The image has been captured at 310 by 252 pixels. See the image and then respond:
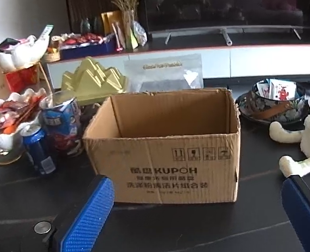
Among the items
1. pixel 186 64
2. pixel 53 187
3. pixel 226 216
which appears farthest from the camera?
pixel 186 64

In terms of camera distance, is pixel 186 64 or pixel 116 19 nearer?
pixel 186 64

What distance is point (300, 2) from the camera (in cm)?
138.8

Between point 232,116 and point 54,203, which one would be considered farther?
point 54,203

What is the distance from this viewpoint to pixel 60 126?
21.13 inches

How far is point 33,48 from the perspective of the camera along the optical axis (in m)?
0.572

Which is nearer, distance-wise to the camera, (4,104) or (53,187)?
(53,187)

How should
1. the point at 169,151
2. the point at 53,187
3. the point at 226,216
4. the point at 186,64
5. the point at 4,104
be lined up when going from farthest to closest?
the point at 4,104, the point at 186,64, the point at 53,187, the point at 226,216, the point at 169,151

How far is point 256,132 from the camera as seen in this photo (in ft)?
1.825

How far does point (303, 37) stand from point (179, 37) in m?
0.914

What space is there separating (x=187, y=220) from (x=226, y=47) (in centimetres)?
125.1

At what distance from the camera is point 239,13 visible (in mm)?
1535

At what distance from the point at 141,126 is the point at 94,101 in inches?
7.50

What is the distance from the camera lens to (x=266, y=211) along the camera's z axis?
0.363 metres

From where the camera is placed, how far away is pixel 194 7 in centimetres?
156.6

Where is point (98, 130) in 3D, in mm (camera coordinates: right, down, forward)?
(-99, 9, 422)

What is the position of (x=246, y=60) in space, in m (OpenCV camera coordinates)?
(0.569, -0.412, 1.410)

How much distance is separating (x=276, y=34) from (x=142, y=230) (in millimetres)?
1682

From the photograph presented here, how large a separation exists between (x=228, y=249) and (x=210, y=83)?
1337 millimetres

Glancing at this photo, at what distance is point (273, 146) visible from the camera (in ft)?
1.654

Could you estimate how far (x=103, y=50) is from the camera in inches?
61.04

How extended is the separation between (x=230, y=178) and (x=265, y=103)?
283 millimetres

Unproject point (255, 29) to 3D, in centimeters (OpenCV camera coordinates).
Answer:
(72.5, -71.6, 159.2)
